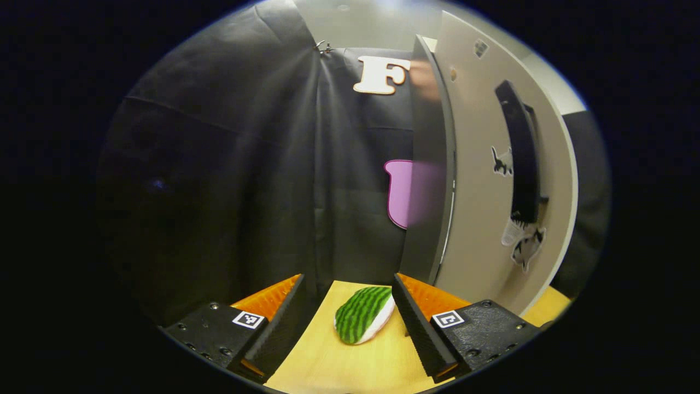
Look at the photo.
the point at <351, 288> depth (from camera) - 68.1 cm
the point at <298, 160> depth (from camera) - 55.2 cm
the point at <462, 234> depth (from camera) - 24.8 cm
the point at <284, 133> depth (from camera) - 47.2 cm
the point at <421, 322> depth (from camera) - 6.6 cm
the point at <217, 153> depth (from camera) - 25.4 cm
